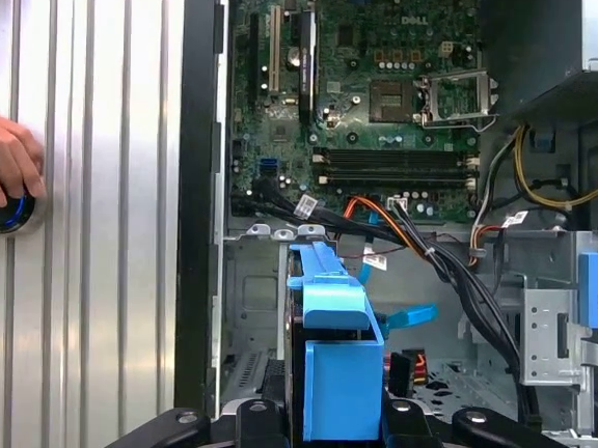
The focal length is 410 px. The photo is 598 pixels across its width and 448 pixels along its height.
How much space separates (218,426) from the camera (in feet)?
0.363

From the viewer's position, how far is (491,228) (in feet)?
1.242

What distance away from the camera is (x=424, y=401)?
335 millimetres

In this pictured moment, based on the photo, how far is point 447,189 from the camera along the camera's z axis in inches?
15.96

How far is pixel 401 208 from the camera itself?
0.370 meters

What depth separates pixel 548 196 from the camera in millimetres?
414

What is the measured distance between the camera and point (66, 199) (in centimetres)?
42.6

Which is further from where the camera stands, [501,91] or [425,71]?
[425,71]

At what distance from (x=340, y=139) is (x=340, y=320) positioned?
0.321 m

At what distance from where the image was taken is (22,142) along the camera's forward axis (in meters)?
0.405

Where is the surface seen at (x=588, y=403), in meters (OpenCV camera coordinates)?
(0.183, 0.114, 0.261)

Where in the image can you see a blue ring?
[2, 212]

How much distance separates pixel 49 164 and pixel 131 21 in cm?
17.5

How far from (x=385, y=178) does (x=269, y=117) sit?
0.129 meters

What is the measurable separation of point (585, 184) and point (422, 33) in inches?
8.74

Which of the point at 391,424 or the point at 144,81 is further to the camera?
the point at 144,81

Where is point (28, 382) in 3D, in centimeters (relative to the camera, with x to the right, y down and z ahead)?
(-27.9, 16.4, 41.9)

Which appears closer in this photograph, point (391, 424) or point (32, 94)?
point (391, 424)
